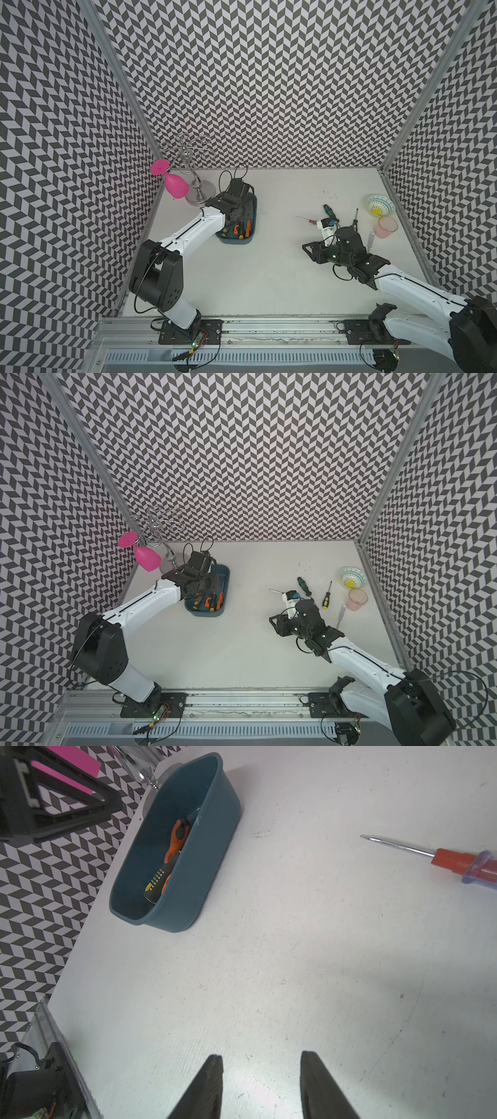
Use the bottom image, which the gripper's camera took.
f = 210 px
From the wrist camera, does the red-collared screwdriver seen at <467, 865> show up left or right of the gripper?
right

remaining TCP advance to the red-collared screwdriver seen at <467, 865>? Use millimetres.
approximately 85 millimetres

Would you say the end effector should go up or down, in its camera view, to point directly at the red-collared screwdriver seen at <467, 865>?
up

